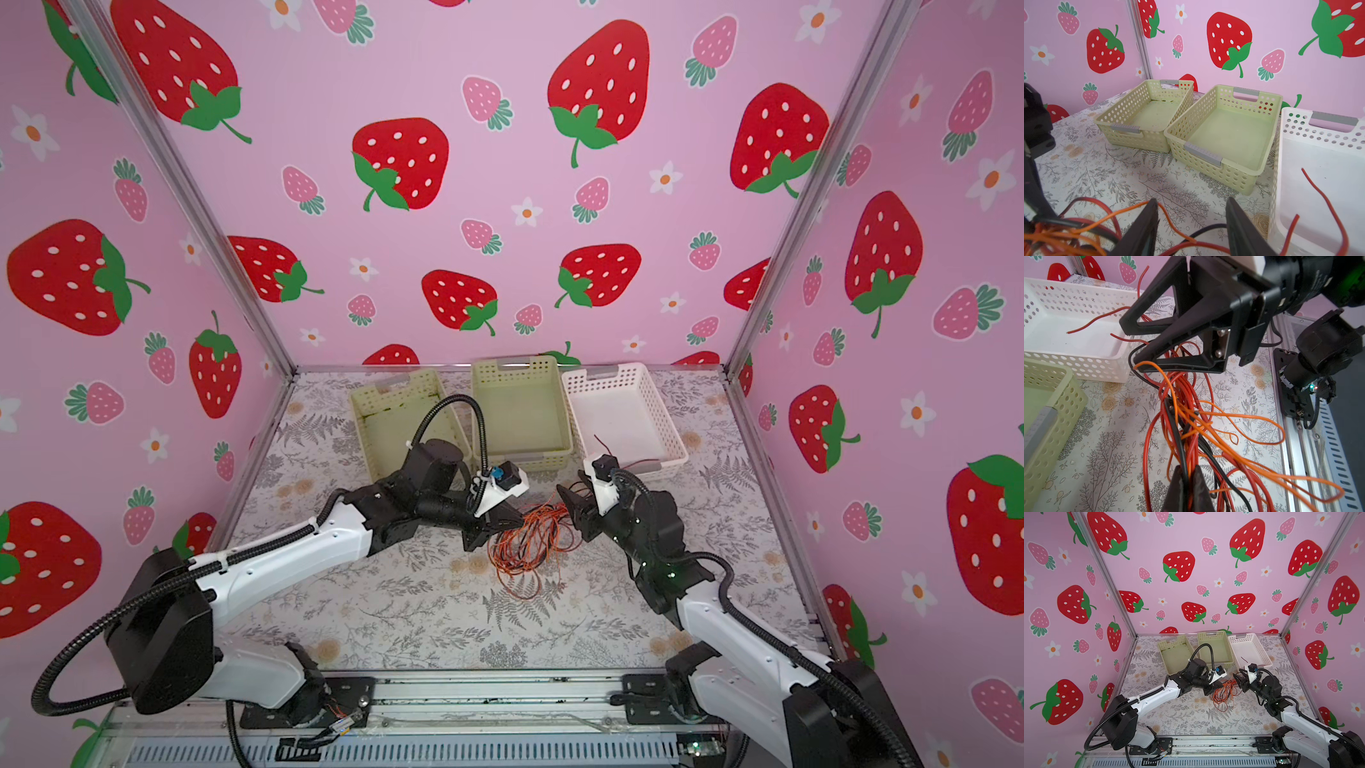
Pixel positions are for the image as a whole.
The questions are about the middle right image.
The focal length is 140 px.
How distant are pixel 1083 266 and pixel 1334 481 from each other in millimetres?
956

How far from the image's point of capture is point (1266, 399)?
1.132 feet

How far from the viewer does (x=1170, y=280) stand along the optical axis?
5.02 inches

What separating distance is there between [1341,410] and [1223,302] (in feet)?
1.426

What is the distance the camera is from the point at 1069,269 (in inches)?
21.07

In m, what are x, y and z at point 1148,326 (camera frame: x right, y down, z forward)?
(-0.048, -0.055, 0.147)

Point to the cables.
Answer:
[1184, 398]

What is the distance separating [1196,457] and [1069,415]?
25.6 centimetres

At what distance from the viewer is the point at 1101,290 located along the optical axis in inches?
13.77

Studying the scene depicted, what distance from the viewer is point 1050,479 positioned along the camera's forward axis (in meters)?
0.206

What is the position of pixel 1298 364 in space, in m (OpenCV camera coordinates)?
(0.228, -0.038, 0.327)

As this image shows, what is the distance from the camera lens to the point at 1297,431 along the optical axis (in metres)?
0.318

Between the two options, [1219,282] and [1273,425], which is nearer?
[1219,282]

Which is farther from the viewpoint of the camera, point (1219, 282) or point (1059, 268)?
point (1059, 268)

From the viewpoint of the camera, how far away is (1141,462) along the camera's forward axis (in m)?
0.239

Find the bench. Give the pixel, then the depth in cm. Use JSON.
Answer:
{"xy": [1104, 446], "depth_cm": 24.2}

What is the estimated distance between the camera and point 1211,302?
0.319ft

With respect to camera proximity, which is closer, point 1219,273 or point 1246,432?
point 1219,273

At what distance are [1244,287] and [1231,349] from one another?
0.040 meters
